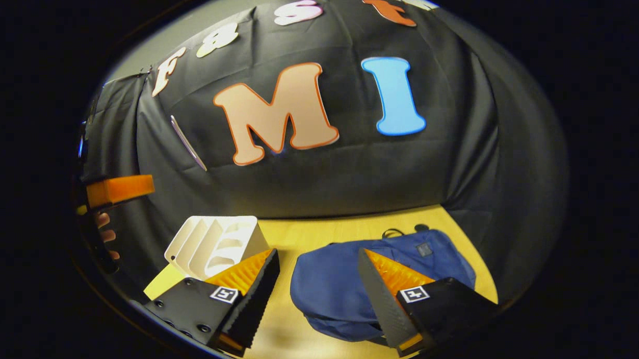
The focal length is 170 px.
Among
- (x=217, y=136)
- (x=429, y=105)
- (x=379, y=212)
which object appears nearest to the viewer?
(x=429, y=105)

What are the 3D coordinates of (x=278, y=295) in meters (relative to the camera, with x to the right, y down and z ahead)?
(-0.113, 0.361, 0.339)

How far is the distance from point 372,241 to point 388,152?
298 millimetres

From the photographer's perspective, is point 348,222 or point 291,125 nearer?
point 291,125

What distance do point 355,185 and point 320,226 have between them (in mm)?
239

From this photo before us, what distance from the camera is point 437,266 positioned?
0.903ft

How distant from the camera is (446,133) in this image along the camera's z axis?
397 millimetres

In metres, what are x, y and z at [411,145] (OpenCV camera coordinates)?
(0.274, -0.119, 0.436)

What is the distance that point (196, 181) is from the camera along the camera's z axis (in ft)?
2.126

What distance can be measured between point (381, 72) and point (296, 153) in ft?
1.255

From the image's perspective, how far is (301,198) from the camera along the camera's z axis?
1.927 feet

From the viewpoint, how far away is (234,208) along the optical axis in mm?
660

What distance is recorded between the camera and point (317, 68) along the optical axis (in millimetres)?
379

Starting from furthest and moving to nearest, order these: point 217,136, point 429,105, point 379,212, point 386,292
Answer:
point 379,212
point 217,136
point 429,105
point 386,292

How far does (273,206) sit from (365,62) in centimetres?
65.6

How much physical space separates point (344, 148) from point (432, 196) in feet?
1.281

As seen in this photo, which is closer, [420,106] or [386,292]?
[386,292]

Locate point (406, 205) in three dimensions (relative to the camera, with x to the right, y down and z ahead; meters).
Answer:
(0.324, 0.111, 0.553)

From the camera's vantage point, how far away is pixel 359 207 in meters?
0.578

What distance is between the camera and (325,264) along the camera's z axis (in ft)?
1.175

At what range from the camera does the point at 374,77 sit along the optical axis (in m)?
0.373

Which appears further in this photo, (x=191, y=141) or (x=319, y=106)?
(x=191, y=141)

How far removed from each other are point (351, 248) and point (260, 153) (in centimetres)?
41.7
